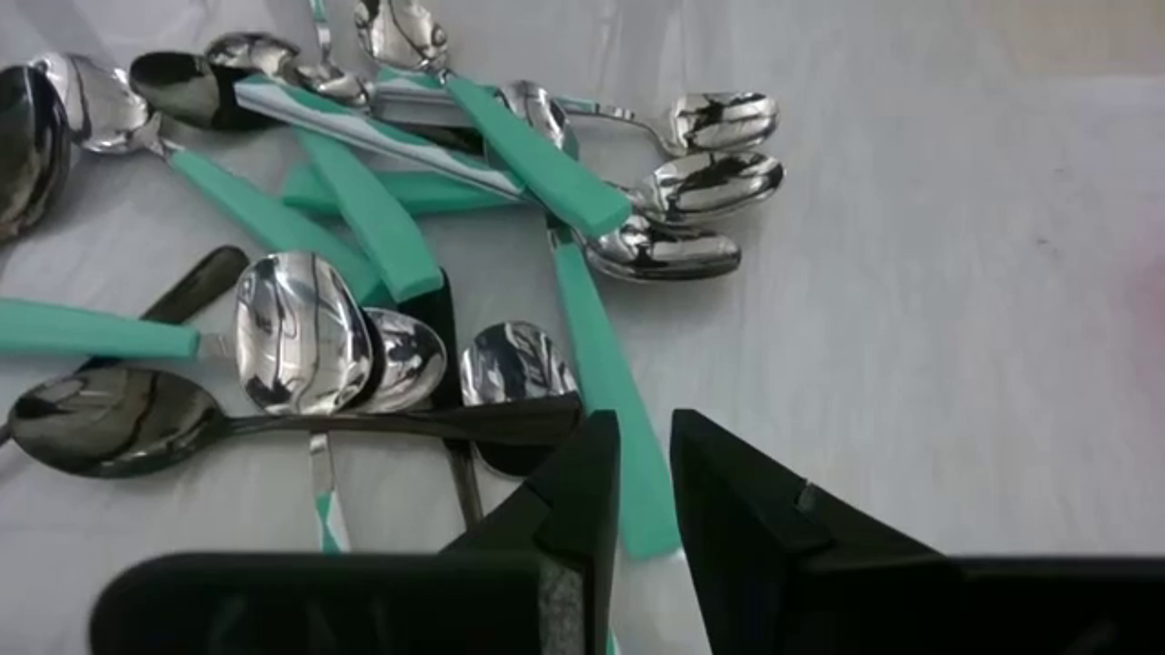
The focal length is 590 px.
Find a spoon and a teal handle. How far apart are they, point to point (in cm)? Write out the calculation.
Spoon: pixel (33, 124), depth ≈ 22.4 cm
Teal handle: pixel (42, 328), depth ≈ 19.2 cm
Offset in the image plane ≈ 8.5 cm
Depth offset = 22.4 - 19.2 = 3.2 cm
Total distance = √(offset in the image plane² + depth offset²) = √(8.5² + 3.2²) = 9.1 cm
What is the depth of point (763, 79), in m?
0.28
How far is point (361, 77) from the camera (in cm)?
26.2
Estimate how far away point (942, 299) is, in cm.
22.0
